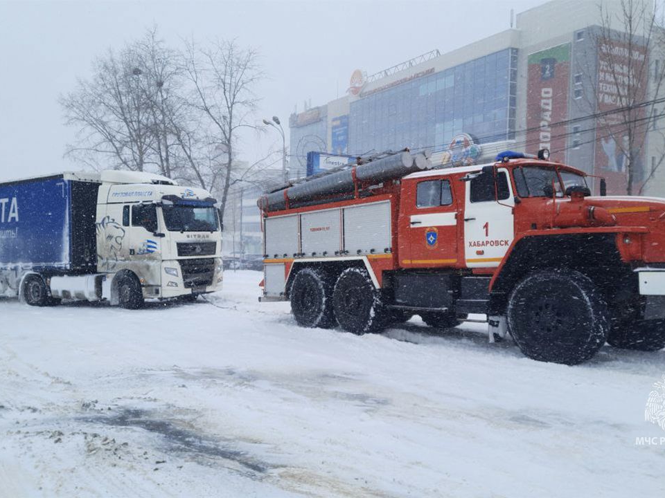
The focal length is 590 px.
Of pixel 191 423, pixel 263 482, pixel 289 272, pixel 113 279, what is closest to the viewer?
pixel 263 482

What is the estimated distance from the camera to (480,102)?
57.6 metres

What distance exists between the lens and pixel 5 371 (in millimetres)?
7176

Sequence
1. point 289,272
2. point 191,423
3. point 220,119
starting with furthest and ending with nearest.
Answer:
point 220,119
point 289,272
point 191,423

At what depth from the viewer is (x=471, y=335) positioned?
992 cm

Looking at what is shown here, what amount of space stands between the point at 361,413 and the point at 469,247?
3.92 metres

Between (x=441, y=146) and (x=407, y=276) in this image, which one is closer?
(x=407, y=276)

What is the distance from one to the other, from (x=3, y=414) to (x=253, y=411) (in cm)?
219

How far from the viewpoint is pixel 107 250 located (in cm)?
1572

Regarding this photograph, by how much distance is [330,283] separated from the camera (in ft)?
35.7

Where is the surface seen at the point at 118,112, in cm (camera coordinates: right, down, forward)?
(-1126, -719, 3114)

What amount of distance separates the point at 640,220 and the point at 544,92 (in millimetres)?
49657

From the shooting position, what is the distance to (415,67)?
220 feet

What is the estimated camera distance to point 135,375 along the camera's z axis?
6764 millimetres

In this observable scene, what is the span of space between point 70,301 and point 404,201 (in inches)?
526

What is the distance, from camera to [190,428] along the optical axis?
4737mm

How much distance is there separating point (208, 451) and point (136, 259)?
38.3 ft

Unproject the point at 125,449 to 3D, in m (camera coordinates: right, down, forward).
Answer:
(-1.48, 1.43, 4.23)

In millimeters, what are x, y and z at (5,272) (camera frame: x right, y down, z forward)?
(-9707, 710, 17731)

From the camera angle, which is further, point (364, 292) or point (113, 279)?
point (113, 279)

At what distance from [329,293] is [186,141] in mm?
19758

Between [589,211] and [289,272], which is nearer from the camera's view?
[589,211]

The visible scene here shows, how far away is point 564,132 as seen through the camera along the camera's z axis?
50427 mm
